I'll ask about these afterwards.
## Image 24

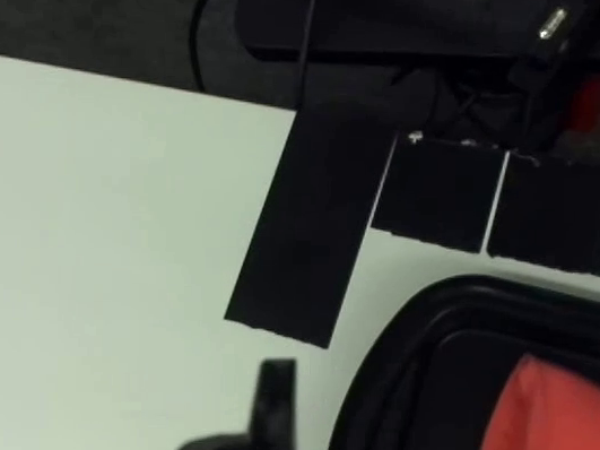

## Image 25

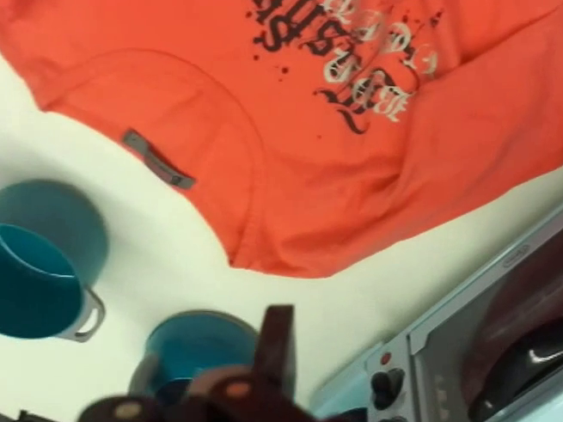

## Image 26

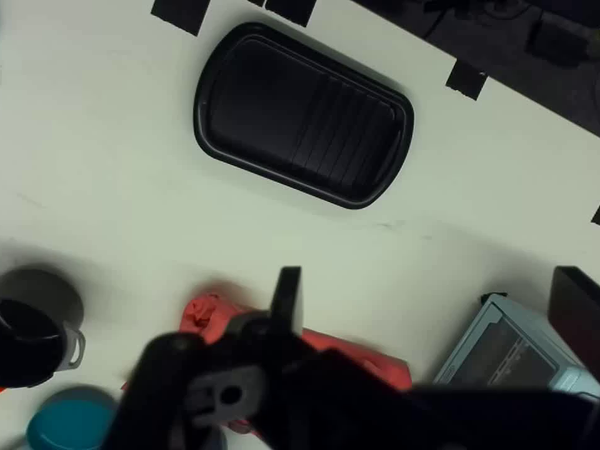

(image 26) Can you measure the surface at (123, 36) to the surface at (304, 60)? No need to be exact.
19 cm.

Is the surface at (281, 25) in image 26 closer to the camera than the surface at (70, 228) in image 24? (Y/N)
N.

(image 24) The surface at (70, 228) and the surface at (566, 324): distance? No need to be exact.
23 cm.

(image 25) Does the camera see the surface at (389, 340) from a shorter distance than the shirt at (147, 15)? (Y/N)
N.

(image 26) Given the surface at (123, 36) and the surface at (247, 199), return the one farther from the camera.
The surface at (247, 199).

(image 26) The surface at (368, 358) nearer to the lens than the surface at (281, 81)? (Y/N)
N.

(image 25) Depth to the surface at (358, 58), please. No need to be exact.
46 cm.

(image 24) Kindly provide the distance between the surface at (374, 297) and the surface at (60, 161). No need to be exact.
17 cm.

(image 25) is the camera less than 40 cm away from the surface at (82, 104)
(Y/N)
N.

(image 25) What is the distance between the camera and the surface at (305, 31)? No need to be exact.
47 cm.

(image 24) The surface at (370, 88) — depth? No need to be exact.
119 cm.

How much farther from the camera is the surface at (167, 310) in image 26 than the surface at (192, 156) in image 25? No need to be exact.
9 cm.

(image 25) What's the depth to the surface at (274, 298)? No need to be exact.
60 cm.

